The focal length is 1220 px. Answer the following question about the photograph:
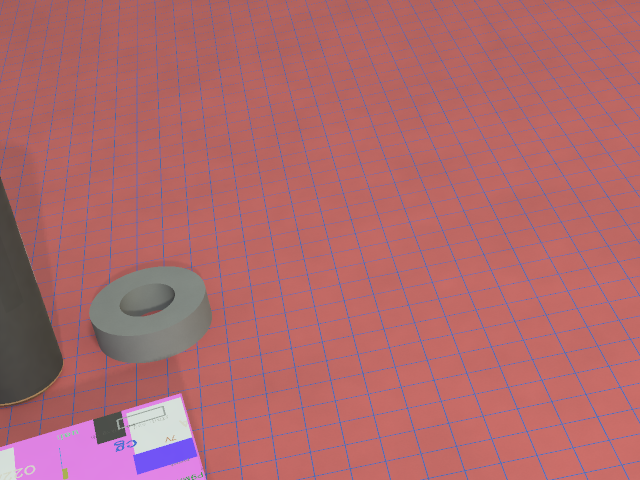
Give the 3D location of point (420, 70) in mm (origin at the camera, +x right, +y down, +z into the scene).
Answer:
(77, -130, 934)

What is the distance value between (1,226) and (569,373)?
0.294 metres

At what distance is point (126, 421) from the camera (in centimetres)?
53.9

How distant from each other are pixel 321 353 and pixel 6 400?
17.0 centimetres

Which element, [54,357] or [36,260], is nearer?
[54,357]

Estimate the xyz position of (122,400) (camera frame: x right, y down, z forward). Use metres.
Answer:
(-0.105, 0.085, 0.648)

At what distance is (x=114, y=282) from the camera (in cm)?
71.2

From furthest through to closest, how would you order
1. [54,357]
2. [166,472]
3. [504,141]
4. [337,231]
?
[504,141] > [337,231] > [54,357] > [166,472]

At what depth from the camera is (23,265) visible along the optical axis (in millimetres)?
633

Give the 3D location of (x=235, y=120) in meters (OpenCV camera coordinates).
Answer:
(-0.063, -0.089, 0.912)

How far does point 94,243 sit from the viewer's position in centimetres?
79.2

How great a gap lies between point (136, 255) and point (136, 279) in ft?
0.203

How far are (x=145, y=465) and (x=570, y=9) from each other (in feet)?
2.021

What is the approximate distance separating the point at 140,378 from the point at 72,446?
0.433 feet

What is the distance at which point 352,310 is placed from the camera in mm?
684

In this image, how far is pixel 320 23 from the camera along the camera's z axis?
1.046 m

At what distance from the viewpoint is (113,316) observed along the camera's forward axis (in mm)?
682

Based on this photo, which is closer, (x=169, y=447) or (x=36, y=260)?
(x=169, y=447)

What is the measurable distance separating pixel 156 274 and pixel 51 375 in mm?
89

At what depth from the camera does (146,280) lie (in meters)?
0.708

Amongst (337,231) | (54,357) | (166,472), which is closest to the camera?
(166,472)

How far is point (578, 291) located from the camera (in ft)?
2.181
